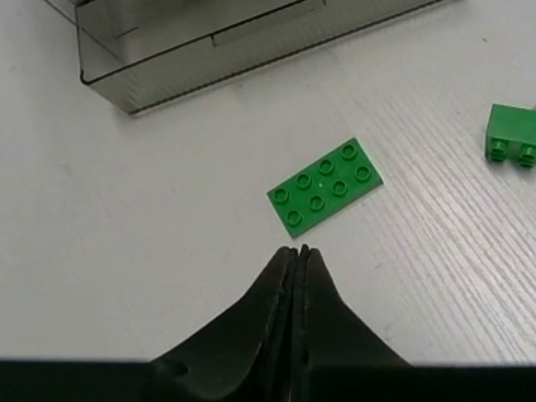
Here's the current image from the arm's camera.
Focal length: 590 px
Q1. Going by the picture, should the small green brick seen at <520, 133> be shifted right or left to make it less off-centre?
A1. left

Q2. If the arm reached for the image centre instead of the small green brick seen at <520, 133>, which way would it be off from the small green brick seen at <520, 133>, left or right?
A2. left

